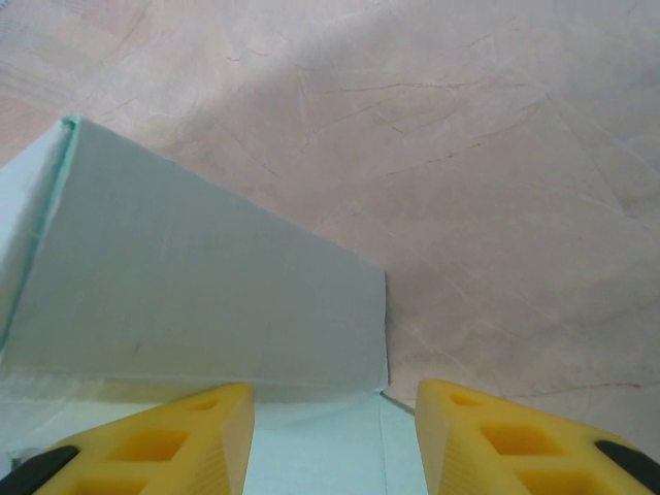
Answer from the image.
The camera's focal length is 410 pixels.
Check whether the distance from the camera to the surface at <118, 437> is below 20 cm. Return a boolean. True
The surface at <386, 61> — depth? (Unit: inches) Roughly 5.9 in from the viewpoint.
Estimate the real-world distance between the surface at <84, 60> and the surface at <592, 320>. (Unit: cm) My estimate is 37.5 cm.
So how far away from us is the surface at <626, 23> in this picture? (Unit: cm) Looks like 10.8 cm.
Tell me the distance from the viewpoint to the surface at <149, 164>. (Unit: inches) It's roughly 3.0 in from the lens.
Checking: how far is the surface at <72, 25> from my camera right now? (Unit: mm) Around 341 mm.
